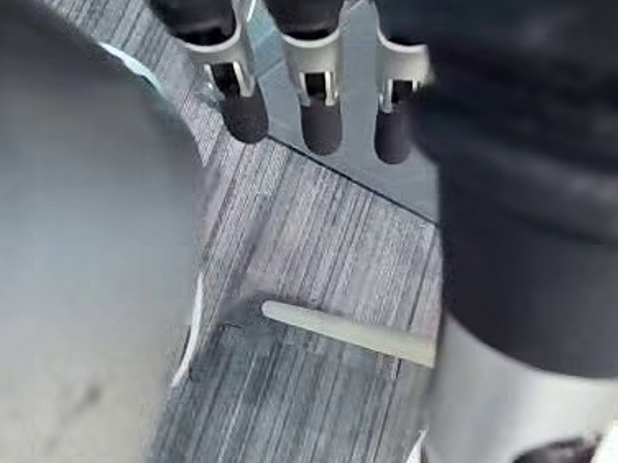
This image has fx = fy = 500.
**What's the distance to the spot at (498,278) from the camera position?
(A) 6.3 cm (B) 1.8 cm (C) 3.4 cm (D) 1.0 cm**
A

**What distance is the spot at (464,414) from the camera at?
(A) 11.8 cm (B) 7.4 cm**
B

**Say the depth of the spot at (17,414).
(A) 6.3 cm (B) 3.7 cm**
A

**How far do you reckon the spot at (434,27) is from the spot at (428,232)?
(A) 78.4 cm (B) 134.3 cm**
A

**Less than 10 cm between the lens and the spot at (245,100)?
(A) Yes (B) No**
B

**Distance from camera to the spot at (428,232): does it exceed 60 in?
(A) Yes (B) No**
B

